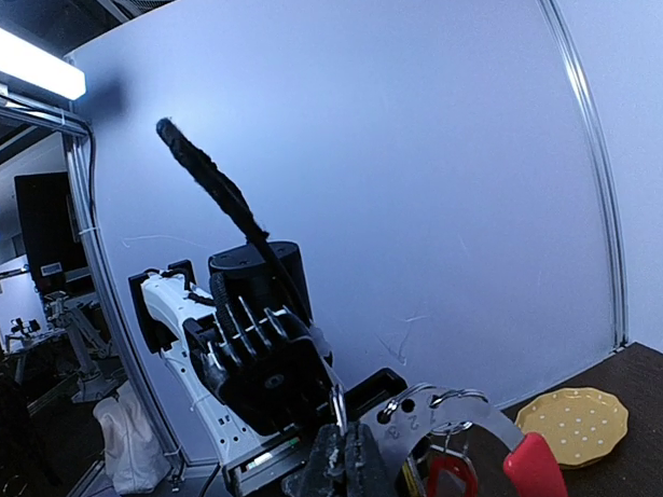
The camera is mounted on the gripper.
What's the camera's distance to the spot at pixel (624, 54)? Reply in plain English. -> 17.8 in or so.
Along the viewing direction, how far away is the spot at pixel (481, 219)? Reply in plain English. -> Roughly 24.7 in from the viewpoint.
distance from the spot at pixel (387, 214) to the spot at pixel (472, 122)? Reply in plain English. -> Just about 9.2 in.
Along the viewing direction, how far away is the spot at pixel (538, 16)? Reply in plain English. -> About 22.9 in from the camera.
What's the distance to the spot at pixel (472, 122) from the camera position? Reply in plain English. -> About 23.8 in from the camera.
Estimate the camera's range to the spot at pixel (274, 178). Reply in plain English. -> 24.0 in or so.
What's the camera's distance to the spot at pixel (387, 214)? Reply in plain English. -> 24.4 in or so.
